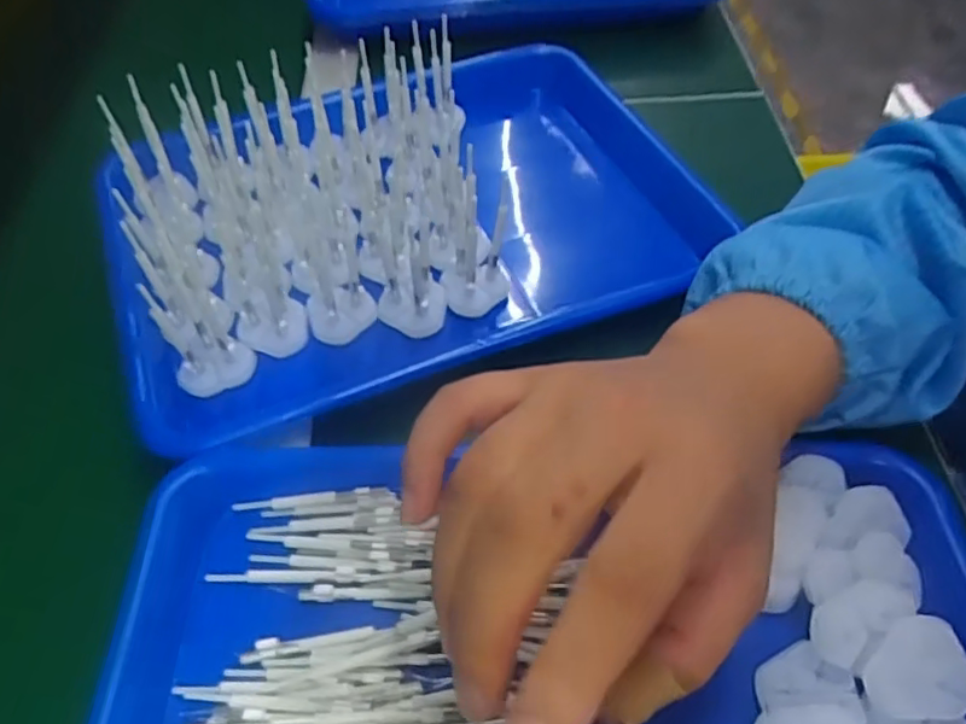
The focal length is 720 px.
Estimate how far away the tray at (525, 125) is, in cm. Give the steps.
Opposite edges: (131, 408), (729, 209)
Actual size: about 36.9 cm
Apparent size = sqrt((729 - 131)^2 + (408 - 209)^2) = 630 px
Distance = focal length * actual size / apparent size = 720 * 36.9 / 630 = 42.2 cm
